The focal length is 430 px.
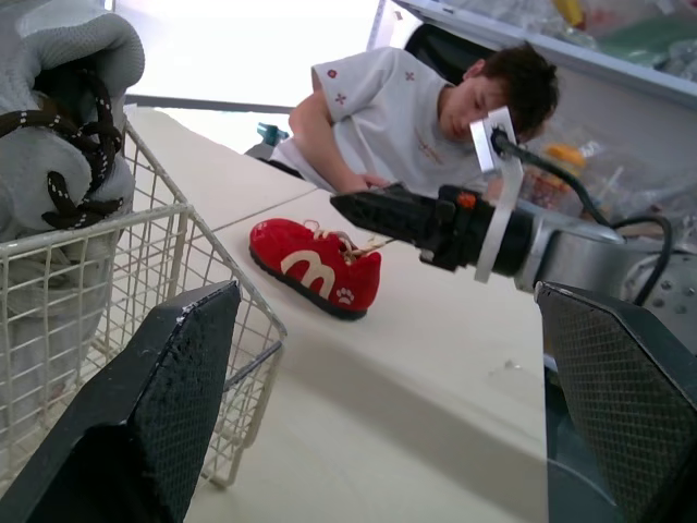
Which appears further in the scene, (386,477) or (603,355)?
(386,477)

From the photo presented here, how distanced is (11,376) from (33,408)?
27 millimetres

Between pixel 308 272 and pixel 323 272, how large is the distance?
1.6 cm

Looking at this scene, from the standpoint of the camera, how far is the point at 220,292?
8.9 centimetres

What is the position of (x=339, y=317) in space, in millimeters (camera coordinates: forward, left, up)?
(414, 11, -56)

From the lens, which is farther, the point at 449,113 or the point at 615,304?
the point at 449,113

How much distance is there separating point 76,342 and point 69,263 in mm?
43

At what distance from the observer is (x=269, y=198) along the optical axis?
1.995ft

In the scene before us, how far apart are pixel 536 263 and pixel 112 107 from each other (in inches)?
10.21

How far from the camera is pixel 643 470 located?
64 mm

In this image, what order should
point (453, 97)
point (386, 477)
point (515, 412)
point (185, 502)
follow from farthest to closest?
point (453, 97) → point (515, 412) → point (386, 477) → point (185, 502)

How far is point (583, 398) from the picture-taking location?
0.079m

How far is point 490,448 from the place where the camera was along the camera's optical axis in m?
0.328

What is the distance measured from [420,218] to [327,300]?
5.60 inches

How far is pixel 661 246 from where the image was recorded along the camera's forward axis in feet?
0.866

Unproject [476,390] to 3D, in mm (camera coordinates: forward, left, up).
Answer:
(384, -113, -117)

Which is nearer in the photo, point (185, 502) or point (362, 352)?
point (185, 502)

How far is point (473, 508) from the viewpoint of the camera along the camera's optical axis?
27.5 centimetres

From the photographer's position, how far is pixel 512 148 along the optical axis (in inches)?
11.15

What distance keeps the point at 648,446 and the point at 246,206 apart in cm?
54.0

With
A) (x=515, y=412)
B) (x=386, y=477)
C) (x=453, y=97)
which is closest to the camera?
(x=386, y=477)

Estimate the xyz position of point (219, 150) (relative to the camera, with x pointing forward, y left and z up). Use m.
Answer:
(0.723, 0.222, 0.184)

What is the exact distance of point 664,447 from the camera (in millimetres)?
61
